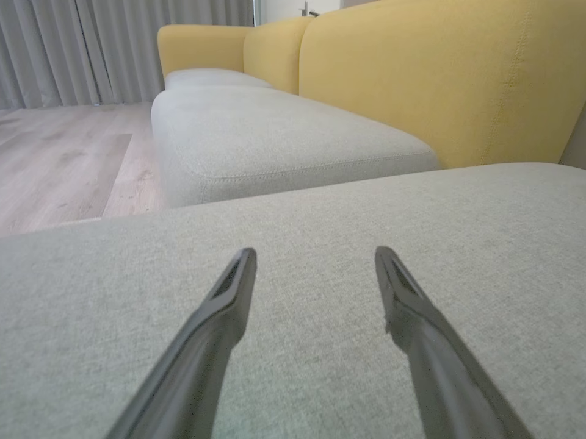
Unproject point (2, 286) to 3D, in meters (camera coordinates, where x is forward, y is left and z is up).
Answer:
(0.188, 0.181, -0.042)

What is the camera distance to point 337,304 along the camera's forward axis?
0.163m

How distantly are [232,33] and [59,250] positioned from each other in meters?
2.661

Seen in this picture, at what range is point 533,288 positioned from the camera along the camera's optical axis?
172 millimetres

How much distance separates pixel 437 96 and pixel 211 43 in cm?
225.9

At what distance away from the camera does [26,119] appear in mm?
2419

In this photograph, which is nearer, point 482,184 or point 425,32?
point 482,184

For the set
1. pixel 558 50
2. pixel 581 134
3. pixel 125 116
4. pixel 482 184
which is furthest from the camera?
pixel 125 116

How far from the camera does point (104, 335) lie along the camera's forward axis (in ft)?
0.491

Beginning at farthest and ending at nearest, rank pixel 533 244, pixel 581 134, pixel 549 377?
1. pixel 581 134
2. pixel 533 244
3. pixel 549 377

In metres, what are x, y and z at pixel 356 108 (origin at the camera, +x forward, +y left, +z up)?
(1.040, -0.222, 0.385)

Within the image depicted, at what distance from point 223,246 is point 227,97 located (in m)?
0.854

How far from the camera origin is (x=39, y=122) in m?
2.323

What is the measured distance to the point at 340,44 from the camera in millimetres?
1092

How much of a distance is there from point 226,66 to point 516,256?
8.936 feet

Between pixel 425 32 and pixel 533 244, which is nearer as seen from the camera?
pixel 533 244

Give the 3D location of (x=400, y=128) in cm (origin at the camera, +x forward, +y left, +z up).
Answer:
(83.4, -30.3, 25.8)

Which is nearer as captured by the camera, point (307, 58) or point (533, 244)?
point (533, 244)

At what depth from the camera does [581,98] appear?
2.028 ft

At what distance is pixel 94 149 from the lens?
68.27 inches

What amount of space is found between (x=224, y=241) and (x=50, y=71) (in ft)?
11.991

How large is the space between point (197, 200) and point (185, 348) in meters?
0.453

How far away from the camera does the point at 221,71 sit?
7.128 feet
